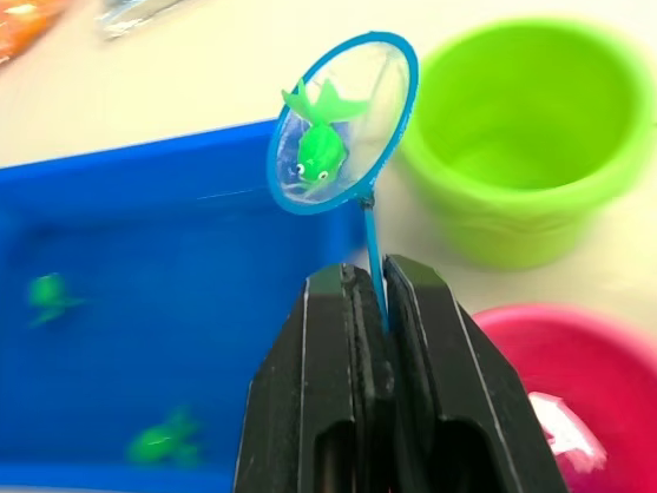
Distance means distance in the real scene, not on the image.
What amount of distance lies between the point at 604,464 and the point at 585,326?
2.42 inches

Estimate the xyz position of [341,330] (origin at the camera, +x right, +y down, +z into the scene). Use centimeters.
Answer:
(0.2, 1.2, 6.7)

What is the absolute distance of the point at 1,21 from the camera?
491 mm

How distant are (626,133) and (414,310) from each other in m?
0.173

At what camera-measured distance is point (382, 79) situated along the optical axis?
163 millimetres

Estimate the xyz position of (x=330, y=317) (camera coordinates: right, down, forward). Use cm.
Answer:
(0.0, 1.1, 6.9)

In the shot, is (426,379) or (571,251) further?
(571,251)

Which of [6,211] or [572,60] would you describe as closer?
[572,60]

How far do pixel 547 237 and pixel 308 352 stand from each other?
177mm

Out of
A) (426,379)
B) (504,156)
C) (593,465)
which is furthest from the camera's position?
(504,156)

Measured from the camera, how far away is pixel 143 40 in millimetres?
444

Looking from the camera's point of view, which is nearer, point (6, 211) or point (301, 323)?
point (301, 323)

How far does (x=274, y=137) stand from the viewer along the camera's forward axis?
0.599 feet

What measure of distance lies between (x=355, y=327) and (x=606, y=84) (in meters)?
0.198

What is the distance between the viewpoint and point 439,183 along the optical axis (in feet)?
0.620

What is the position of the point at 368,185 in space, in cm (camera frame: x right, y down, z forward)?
(1.4, -2.0, 15.7)

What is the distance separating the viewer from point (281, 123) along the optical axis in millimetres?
183

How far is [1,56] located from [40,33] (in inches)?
1.73

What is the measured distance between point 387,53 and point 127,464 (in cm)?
23.3

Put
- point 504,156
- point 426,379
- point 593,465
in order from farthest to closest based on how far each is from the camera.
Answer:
point 504,156, point 593,465, point 426,379

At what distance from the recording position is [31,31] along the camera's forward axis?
480mm

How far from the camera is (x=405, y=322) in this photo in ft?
0.226

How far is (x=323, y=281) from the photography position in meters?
0.079
